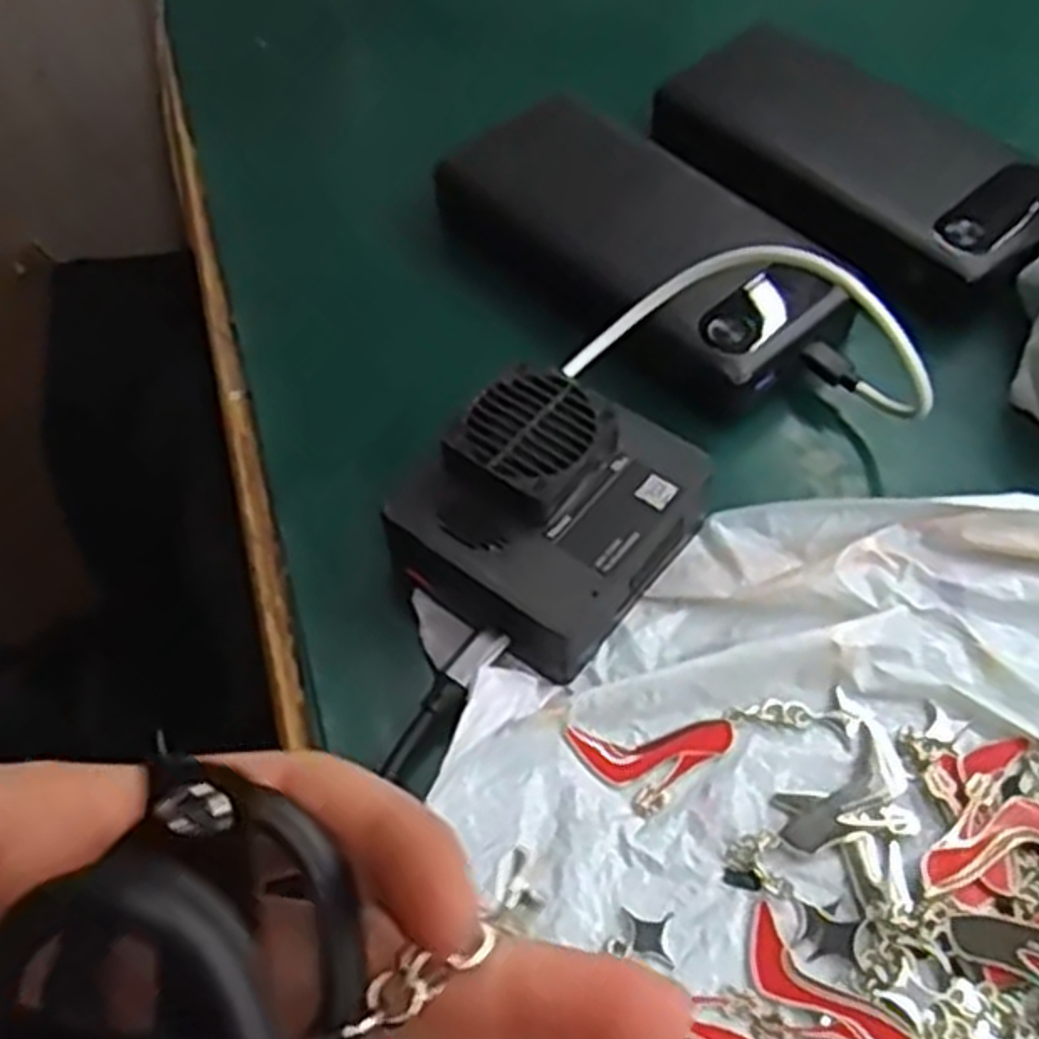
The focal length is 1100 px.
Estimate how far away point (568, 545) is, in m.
0.307
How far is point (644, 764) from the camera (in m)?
0.306
